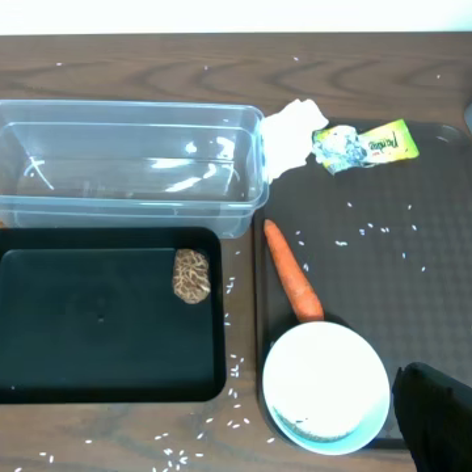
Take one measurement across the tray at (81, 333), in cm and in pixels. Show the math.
Physical size ≈ 18.7 cm
Edge pixels: (86, 230), (88, 401)
Apparent size = √((88 − 86)² + (401 − 230)²) = 171 px
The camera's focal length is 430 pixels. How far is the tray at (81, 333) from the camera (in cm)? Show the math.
Distance = focal length × physical size ÷ apparent size = 430 × 18.7 ÷ 171 = 47.0 cm
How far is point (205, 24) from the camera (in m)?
0.663
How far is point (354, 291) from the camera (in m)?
0.490
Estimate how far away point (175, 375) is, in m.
0.450
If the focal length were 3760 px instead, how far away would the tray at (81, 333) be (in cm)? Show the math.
Distance = focal length × physical size ÷ apparent size = 3760 × 18.7 ÷ 171 = 411.2 cm
